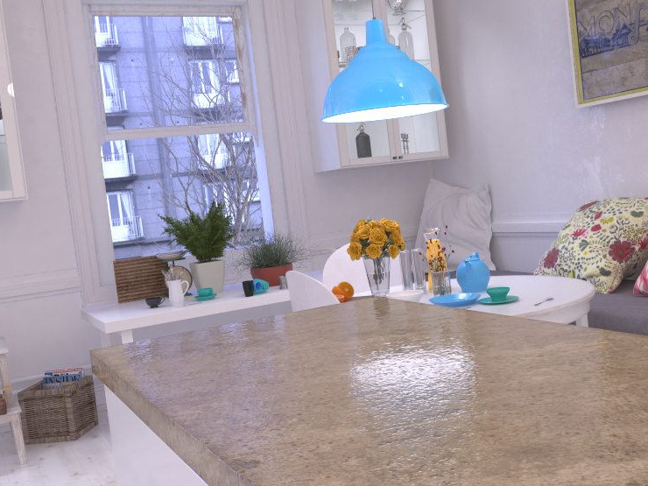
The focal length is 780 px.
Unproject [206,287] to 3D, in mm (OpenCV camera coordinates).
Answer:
(-639, 243, 4266)

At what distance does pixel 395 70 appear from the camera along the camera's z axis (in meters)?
3.16

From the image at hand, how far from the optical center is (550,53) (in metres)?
4.34

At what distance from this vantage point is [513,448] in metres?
0.72

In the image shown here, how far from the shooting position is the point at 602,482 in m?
0.62

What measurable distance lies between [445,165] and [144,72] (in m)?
2.11

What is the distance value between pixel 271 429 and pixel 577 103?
3659 mm

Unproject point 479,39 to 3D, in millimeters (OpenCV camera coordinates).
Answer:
(992, -1296, 4895)

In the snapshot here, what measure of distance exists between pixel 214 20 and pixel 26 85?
4.12 ft

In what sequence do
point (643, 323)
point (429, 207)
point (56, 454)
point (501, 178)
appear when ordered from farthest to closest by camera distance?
1. point (429, 207)
2. point (501, 178)
3. point (56, 454)
4. point (643, 323)

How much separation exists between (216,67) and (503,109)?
6.07ft

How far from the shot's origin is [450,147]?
534 centimetres

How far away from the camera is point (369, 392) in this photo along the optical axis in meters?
0.98

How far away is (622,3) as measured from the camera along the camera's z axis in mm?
3752

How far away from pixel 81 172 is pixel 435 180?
2.30 metres

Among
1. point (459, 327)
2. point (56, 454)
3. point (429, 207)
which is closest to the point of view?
point (459, 327)

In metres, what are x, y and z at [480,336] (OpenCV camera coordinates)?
(0.25, 0.15, 1.24)

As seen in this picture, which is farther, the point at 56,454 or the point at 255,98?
the point at 255,98

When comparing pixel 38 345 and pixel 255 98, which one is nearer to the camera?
pixel 38 345

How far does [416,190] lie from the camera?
5.50 metres

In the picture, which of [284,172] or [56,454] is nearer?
[56,454]

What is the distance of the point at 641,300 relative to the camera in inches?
130

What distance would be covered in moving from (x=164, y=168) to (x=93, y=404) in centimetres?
424
